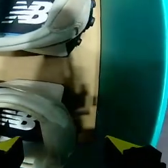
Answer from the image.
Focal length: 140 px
(1) Can you tell how far the shoebox @ (89, 66) is from the camera?
Solution: ~8.4 inches
(2) Can you tell how much farther the camera is from the spot at pixel (138, 77) than from the spot at pixel (64, 0)?
Solution: ~1.6 inches
(3) closer to camera: the spot at pixel (98, 75) or the spot at pixel (148, 73)?
Solution: the spot at pixel (148, 73)
(4) Find the distance between the spot at pixel (36, 36) and the camera.
Solution: ~4.1 inches
(5) What is the distance between the camera and the spot at pixel (122, 68)?
Solution: ~5.9 inches
(6) Find the depth of the spot at pixel (17, 46).
Solution: ~4.2 inches
